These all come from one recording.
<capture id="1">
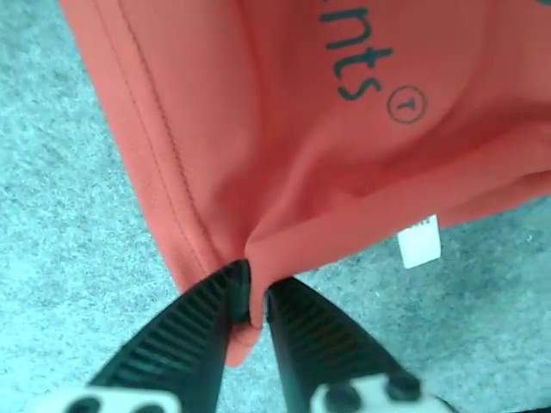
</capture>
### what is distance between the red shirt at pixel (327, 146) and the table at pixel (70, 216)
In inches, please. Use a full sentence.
The segment joining the red shirt at pixel (327, 146) and the table at pixel (70, 216) has a length of 4.4 inches.

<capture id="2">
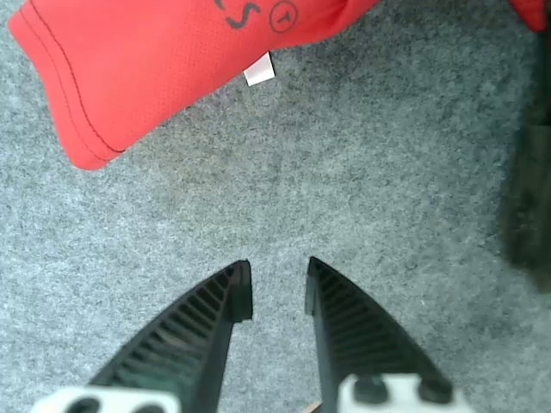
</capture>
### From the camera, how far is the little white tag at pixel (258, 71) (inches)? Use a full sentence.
The z-distance from the camera to the little white tag at pixel (258, 71) is 7.5 inches.

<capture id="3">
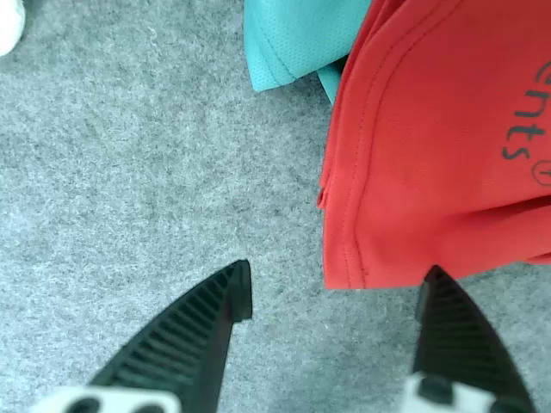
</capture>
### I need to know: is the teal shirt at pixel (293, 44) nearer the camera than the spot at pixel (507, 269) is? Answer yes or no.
yes

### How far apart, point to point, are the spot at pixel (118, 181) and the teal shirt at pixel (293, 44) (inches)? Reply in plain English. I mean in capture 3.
Straight-line distance, the spot at pixel (118, 181) to the teal shirt at pixel (293, 44): 4.0 inches.

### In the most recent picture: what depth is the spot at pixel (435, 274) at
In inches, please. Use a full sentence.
The spot at pixel (435, 274) has a depth from the camera of 4.7 inches.

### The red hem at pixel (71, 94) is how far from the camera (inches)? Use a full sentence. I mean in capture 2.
Along the camera's viewing axis, the red hem at pixel (71, 94) is 6.0 inches out.

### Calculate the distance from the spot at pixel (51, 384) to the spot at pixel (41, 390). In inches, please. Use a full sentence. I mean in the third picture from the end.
The distance separating the spot at pixel (51, 384) and the spot at pixel (41, 390) is roughly 0.3 inches.

